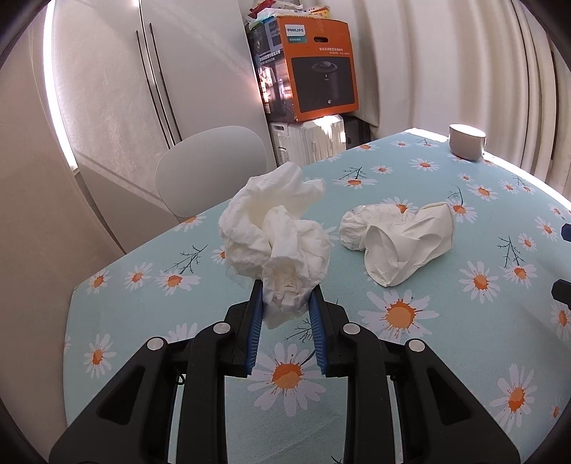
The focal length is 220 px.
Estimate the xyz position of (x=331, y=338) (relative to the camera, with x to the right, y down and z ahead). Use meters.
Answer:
(0.017, 0.040, 0.075)

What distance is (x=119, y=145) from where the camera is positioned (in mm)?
726

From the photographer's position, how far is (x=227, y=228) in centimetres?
11.4

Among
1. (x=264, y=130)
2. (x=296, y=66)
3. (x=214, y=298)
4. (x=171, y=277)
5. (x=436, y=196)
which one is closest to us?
(x=214, y=298)

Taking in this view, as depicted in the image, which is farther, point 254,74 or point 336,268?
point 254,74

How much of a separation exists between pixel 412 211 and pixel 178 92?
1.013 meters

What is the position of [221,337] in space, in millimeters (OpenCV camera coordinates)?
(-23, 39, 72)

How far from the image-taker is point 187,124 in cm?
85.5

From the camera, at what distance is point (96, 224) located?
0.462 meters

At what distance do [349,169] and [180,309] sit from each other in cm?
35.4

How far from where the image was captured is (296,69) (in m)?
0.755

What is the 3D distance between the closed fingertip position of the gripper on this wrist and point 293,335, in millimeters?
63

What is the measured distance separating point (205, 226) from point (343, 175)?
0.245m

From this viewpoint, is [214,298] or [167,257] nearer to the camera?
[214,298]

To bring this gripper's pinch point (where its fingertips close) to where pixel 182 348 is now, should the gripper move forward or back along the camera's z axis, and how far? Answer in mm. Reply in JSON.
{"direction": "back", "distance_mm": 59}

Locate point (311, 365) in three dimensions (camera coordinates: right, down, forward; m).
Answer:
(0.019, 0.101, 0.144)

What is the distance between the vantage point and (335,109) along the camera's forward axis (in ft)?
3.138

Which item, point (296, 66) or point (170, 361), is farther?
point (296, 66)

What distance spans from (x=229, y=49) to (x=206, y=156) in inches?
25.49

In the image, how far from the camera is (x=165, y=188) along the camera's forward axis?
2.041ft

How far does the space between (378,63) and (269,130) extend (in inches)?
28.12

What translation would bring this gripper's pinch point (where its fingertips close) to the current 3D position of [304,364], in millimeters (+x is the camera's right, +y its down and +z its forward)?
(15, 66, 15)

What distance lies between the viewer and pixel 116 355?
0.159m

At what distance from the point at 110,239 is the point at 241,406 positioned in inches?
25.65

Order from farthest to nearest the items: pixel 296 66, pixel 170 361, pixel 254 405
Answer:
pixel 296 66 > pixel 254 405 > pixel 170 361

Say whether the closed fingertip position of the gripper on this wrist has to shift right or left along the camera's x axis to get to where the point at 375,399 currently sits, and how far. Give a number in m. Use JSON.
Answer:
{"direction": "right", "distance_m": 0.025}

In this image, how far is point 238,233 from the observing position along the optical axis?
11.2 centimetres
